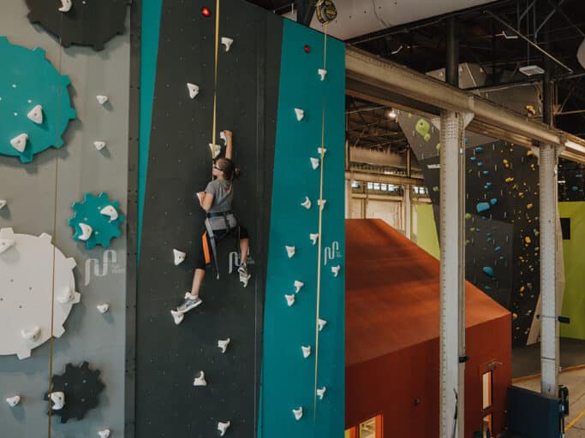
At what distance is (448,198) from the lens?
222 inches

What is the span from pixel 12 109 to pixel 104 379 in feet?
4.85

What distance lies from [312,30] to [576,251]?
13.0 m

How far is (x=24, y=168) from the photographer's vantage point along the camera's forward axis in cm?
241

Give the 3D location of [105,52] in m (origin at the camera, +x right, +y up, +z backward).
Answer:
(-1.02, 0.91, -2.67)

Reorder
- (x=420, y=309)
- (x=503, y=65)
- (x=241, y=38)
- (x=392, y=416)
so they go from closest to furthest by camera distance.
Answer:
(x=241, y=38) → (x=392, y=416) → (x=420, y=309) → (x=503, y=65)

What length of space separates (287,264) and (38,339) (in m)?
1.73

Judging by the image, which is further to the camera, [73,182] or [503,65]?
[503,65]

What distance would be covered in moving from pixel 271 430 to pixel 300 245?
1.36 m

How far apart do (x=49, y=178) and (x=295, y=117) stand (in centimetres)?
182

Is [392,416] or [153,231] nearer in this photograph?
[153,231]

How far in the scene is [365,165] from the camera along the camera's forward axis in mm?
22596

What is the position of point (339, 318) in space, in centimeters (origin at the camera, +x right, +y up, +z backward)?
(39, -83, -400)

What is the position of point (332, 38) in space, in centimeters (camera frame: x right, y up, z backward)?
(33, 148, -394)

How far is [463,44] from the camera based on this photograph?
10.5 m

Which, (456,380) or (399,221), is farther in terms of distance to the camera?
(399,221)

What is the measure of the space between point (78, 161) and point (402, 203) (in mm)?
22753

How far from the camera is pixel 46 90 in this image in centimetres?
246

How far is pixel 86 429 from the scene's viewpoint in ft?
8.50

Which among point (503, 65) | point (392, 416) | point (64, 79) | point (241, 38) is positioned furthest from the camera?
point (503, 65)

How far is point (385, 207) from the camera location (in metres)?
23.6

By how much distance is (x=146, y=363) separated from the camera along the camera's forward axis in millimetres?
2823

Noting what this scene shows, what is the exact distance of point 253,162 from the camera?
3383 mm
